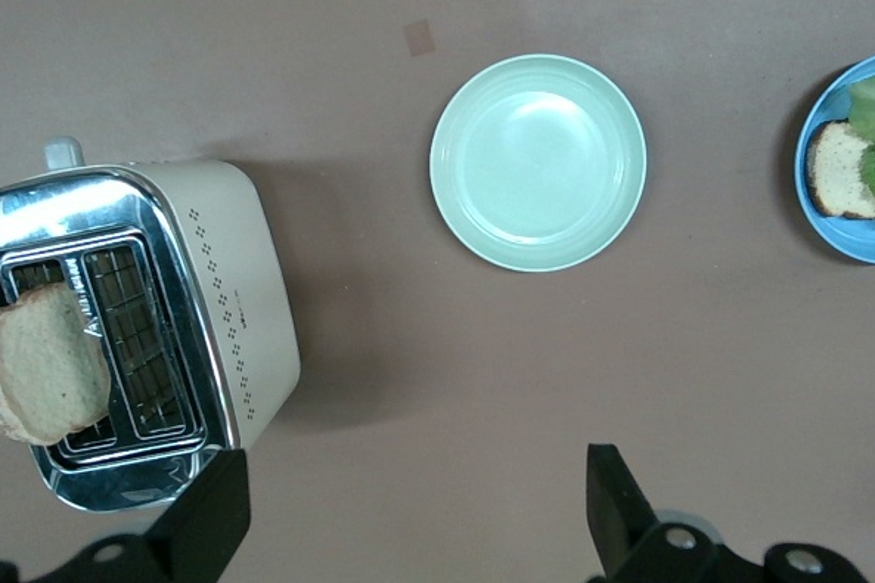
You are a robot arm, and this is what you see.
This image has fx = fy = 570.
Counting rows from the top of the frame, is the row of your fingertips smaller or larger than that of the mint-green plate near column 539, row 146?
The row number is larger for the fingertips.
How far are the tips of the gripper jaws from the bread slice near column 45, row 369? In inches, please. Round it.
That's about 14 in.
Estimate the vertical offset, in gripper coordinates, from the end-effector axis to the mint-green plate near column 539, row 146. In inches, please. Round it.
Go 5 in up.
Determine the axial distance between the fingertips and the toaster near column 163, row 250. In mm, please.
222 mm along the approach axis.
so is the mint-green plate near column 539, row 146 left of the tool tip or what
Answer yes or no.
No
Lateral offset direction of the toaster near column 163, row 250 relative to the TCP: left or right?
Confirmed: left.
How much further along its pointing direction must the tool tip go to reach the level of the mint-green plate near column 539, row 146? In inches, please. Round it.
Roughly 15 in.
